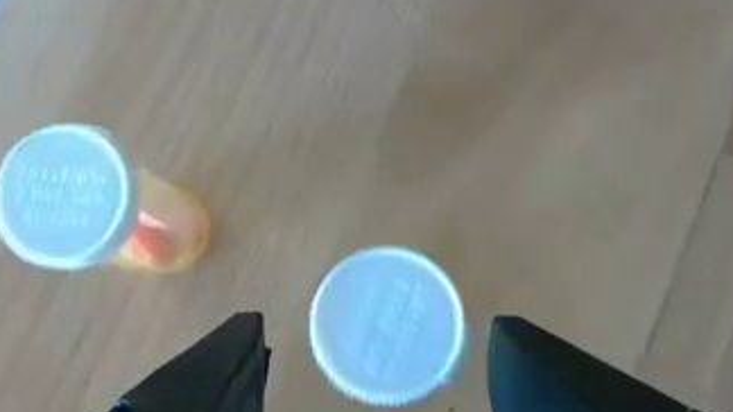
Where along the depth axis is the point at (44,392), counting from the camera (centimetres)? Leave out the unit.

18.7

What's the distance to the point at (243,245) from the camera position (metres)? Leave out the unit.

0.189

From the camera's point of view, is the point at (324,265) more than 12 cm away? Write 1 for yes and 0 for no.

1

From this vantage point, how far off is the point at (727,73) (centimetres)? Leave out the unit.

18.8

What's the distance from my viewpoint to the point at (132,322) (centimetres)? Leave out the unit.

18.8

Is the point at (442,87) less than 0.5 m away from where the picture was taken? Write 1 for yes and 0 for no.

1

